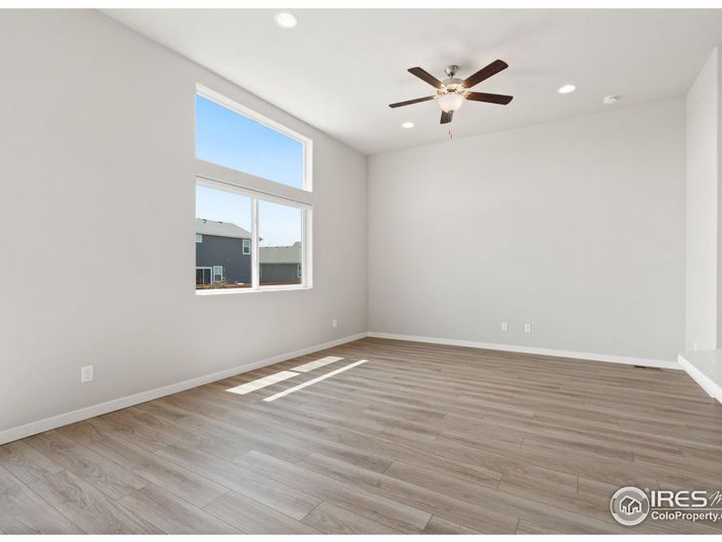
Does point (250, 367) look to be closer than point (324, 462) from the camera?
No

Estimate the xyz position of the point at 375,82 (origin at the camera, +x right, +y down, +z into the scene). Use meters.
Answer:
(0.15, -1.98, 3.88)

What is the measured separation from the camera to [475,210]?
547 cm

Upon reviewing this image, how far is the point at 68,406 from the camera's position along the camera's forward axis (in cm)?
270

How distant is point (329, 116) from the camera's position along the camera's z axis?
4.81 m

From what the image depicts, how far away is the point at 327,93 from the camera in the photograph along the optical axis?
13.6ft

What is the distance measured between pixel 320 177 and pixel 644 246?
13.9 feet

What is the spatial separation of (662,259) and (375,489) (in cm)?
441

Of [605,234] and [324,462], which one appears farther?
[605,234]

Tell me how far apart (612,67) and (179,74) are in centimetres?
413

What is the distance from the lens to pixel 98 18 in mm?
2859

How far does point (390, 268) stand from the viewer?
624cm

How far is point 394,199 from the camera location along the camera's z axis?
6204 millimetres

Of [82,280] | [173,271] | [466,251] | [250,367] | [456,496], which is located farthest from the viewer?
[466,251]

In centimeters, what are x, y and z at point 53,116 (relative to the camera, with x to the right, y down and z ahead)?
(-215, -108, 262)

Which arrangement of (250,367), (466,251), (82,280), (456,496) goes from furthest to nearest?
(466,251) > (250,367) > (82,280) > (456,496)

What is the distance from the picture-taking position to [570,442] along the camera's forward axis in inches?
92.7

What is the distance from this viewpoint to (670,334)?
4236 millimetres

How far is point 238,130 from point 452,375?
3607 mm

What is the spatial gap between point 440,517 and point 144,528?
1269mm

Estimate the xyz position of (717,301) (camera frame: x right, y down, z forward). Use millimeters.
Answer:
(3121, 266, 3174)

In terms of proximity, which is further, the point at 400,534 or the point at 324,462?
the point at 324,462

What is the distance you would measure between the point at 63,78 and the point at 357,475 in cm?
332
